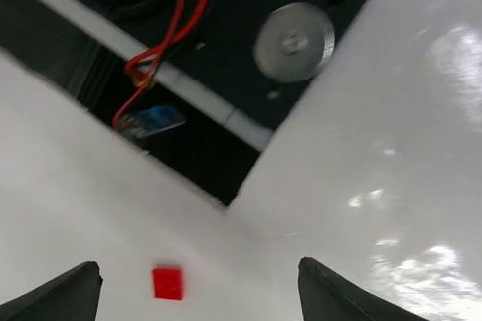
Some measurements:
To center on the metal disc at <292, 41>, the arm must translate right.
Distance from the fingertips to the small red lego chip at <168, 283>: 64 mm.
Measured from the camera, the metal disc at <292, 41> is 161 mm away.
